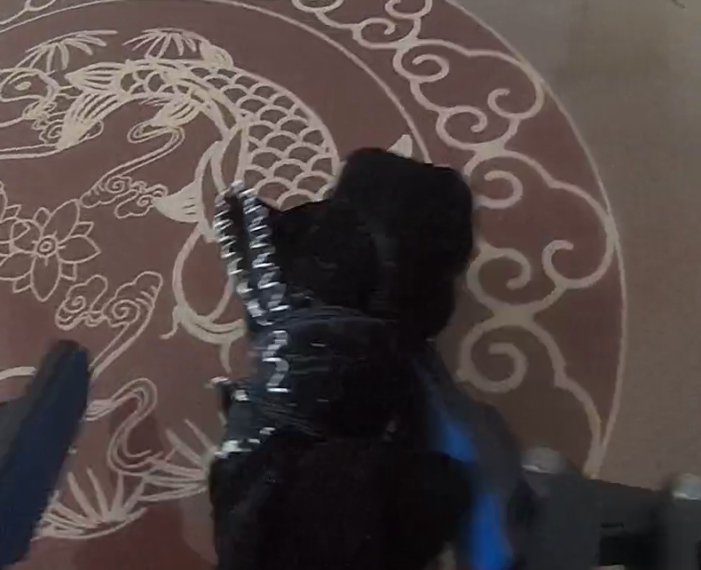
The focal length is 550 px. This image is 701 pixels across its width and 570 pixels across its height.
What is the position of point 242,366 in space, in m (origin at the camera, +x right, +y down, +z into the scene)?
(-0.026, 0.020, 0.133)

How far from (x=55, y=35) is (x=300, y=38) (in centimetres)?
10.8

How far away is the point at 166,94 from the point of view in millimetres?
172

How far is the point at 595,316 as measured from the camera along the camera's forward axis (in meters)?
0.141

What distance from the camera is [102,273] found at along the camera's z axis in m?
0.143

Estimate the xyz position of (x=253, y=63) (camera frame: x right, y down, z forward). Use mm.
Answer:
(-33, -77, 178)

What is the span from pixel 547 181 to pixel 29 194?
16.5cm

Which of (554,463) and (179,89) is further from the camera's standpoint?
(179,89)

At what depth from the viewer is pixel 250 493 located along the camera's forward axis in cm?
8.7

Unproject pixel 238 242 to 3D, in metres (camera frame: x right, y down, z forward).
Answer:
(-0.026, -0.010, 0.123)

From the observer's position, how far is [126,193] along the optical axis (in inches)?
6.08

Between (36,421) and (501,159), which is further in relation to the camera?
(501,159)

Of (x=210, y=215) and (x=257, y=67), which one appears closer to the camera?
(x=210, y=215)

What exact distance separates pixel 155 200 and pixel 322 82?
69mm

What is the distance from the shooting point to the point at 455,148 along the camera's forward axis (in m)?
0.163

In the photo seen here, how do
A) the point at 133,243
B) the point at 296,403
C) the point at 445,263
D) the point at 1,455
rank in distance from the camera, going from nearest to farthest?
the point at 1,455, the point at 296,403, the point at 445,263, the point at 133,243

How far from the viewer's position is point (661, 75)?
0.597 ft

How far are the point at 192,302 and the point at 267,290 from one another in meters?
0.038

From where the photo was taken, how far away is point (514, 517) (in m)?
0.074

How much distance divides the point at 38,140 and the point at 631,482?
0.697 feet

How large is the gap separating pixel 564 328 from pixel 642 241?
41 mm

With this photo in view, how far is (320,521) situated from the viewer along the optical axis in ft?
0.275

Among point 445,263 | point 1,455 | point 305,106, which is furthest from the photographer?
point 305,106
